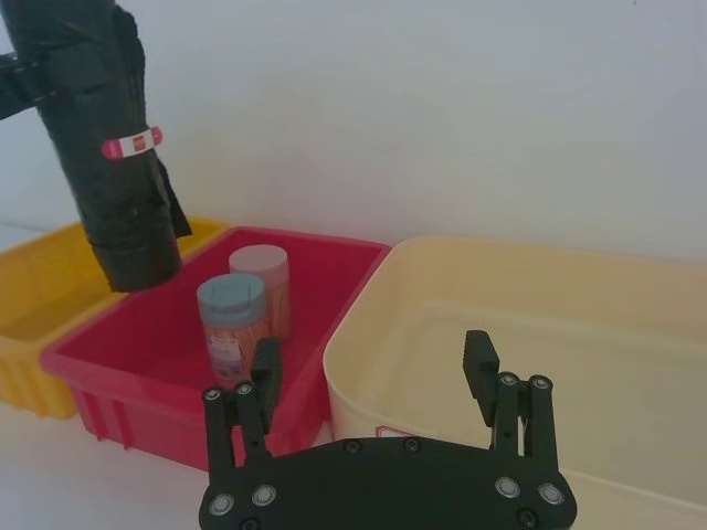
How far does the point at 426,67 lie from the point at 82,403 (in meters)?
0.369

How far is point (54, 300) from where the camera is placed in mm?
453

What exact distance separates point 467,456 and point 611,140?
338 millimetres

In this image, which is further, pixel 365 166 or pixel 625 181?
pixel 365 166

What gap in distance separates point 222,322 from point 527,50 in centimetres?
32.1

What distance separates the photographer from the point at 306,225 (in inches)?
19.07

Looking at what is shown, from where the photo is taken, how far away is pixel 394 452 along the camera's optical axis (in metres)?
0.114

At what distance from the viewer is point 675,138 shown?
33.7cm

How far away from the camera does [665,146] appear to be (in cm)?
34.1

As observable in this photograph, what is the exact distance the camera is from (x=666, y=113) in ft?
1.092

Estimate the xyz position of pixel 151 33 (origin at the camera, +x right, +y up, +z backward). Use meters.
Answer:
(-0.212, 0.240, -0.447)

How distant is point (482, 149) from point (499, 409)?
30.3cm

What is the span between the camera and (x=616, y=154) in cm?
35.6

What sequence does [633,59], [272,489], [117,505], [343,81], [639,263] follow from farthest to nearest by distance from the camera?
[343,81]
[639,263]
[633,59]
[117,505]
[272,489]

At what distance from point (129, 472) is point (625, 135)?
1.447 ft

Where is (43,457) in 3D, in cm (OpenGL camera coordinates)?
(-20.7, -12.9, -28.6)

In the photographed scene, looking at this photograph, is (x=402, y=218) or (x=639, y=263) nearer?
(x=639, y=263)

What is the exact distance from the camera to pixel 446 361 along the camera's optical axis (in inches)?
14.64

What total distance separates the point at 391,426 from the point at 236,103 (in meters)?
0.374

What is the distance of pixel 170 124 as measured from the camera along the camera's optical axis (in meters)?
0.487

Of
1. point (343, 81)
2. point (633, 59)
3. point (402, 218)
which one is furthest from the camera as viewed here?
point (402, 218)

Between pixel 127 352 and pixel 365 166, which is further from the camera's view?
pixel 365 166

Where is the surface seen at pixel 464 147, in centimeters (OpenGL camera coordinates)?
(10.0, 10.7, -39.7)
